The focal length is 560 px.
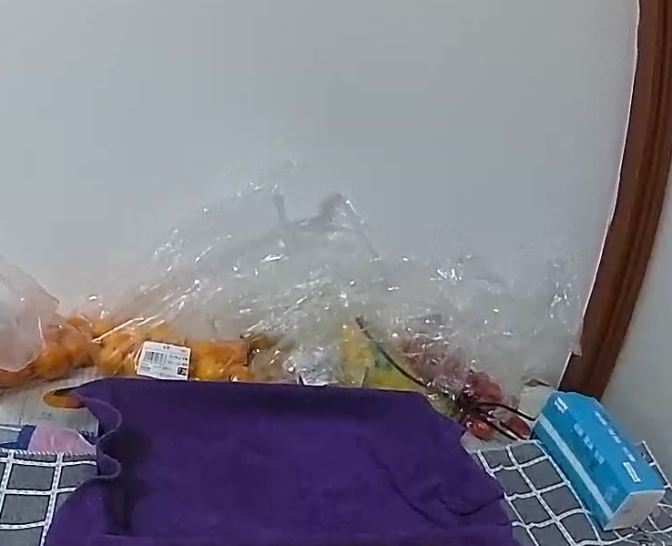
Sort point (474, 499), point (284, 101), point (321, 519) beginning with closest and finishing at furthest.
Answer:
1. point (321, 519)
2. point (474, 499)
3. point (284, 101)

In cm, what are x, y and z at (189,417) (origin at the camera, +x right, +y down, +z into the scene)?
(-13.3, 13.2, 48.7)

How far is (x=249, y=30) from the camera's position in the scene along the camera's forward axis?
1.878 feet

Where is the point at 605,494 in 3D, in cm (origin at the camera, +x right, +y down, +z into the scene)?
(28.8, 19.4, 49.6)

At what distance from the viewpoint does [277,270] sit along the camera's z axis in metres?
0.61

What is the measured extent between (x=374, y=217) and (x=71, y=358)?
15.29 inches

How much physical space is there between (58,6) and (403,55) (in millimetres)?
378

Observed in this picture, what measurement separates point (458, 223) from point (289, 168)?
233mm

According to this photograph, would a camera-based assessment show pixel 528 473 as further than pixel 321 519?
Yes

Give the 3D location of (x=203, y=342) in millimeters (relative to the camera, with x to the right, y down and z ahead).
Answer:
(-140, 73, 577)

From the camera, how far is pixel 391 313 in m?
0.62

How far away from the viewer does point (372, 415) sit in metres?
0.56

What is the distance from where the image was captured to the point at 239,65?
0.58 m

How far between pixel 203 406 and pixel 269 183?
26.6 cm

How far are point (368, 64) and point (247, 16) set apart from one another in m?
0.14

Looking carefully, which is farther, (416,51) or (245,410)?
(416,51)

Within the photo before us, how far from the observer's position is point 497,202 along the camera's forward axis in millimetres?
732

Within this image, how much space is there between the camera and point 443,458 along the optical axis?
0.51 meters

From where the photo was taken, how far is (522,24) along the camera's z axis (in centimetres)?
66.5

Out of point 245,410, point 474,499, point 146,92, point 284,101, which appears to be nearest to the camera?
point 474,499

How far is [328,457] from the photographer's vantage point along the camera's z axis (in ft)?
1.62

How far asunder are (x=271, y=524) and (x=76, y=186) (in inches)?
16.05

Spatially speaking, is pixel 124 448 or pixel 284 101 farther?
pixel 284 101
